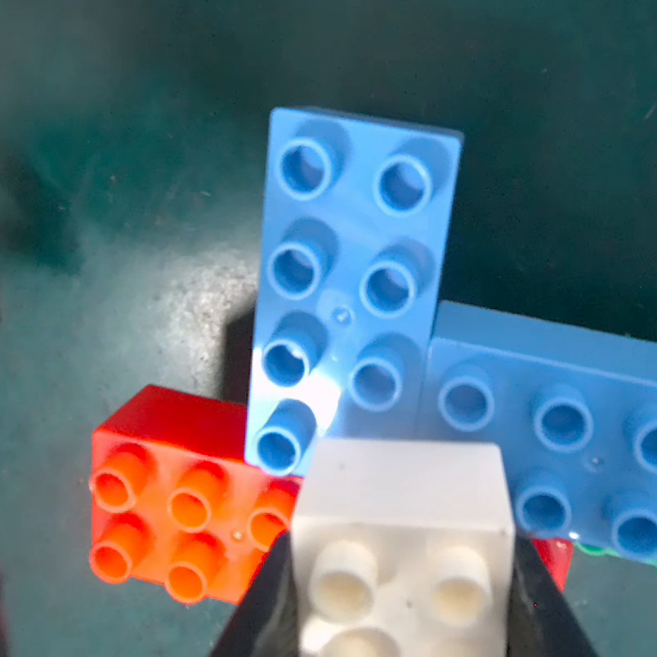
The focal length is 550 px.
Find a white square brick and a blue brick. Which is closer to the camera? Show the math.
White square brick: at (403, 519), depth: about 7.8 cm
Blue brick: at (654, 440), depth: about 9.9 cm
Comparison: 7.8 < 9.9
Closer to the camera: white square brick
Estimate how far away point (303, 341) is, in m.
0.099
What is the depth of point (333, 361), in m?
0.102
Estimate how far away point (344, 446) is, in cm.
9.3
